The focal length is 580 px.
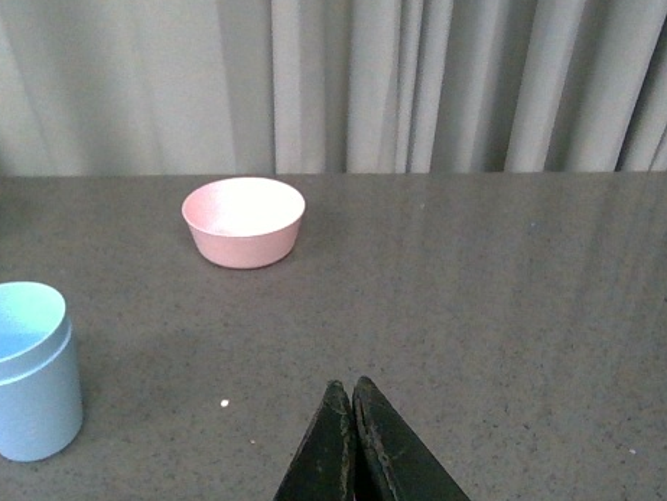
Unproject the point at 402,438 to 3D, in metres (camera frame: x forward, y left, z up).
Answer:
(0.082, -0.010, -0.027)

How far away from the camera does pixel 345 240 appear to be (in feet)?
1.97

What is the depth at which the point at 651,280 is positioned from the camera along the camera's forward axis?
0.56m

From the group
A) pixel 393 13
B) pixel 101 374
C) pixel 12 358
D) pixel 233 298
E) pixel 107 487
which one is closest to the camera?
pixel 12 358

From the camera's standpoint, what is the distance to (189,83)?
671 millimetres

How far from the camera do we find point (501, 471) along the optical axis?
362 millimetres

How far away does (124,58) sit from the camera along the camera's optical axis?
65.9 cm

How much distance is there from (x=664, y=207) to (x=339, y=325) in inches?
17.87

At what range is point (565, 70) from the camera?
0.68m

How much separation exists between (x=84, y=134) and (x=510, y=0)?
0.53 metres

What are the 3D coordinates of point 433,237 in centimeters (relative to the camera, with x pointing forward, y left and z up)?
(61.3, -10.5, 1.3)

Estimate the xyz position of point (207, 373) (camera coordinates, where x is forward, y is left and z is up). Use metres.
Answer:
(0.427, 0.095, -0.093)

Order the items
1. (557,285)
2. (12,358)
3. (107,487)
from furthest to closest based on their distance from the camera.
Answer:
(557,285)
(107,487)
(12,358)

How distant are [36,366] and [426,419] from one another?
9.89 inches

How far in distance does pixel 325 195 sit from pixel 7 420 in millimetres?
443

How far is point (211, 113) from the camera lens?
69.4 cm

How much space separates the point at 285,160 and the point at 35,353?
464 millimetres

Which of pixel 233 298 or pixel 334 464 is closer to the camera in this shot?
pixel 334 464

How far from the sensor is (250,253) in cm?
53.2

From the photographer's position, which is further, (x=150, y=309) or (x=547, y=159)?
(x=547, y=159)

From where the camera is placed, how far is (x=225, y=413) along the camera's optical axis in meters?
0.39

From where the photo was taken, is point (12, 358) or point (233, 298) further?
point (233, 298)

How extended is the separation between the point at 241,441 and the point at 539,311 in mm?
284
